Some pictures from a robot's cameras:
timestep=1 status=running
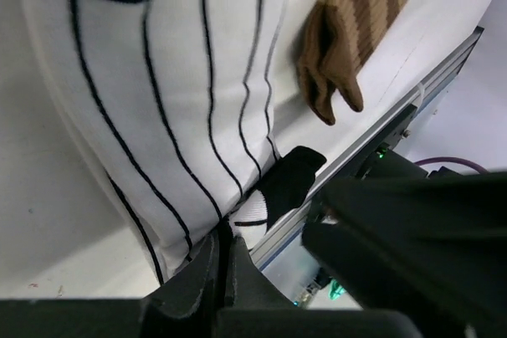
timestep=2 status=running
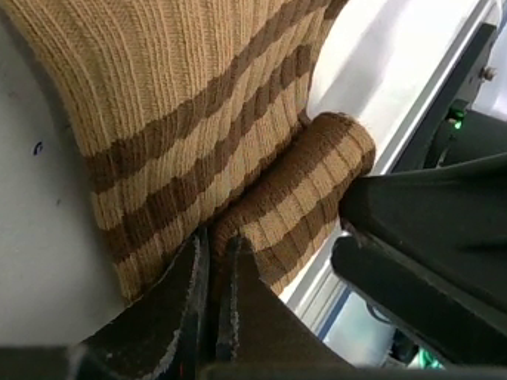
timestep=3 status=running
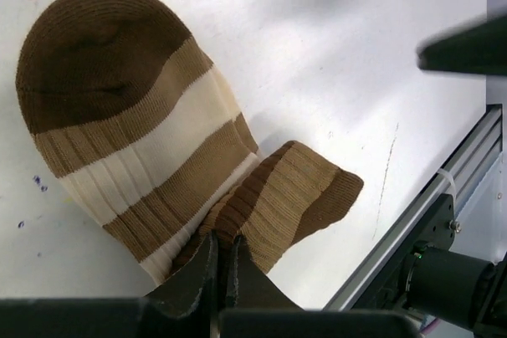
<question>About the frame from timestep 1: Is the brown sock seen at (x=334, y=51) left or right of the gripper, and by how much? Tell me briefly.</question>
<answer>Approximately 4.7 centimeters right.</answer>
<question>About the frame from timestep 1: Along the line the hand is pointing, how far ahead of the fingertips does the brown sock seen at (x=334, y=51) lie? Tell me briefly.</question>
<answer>6.3 centimeters ahead.</answer>
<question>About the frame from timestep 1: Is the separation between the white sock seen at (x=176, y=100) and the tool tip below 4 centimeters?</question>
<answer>No</answer>
